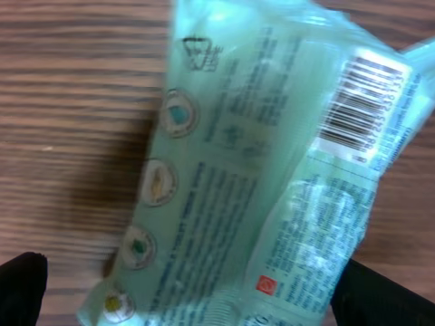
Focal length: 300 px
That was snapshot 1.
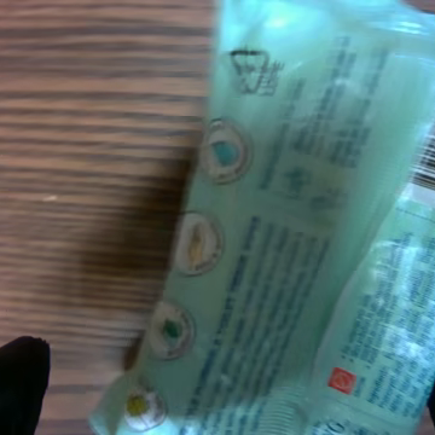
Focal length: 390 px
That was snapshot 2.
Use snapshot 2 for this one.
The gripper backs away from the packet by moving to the left.
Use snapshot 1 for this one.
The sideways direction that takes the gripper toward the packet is right.
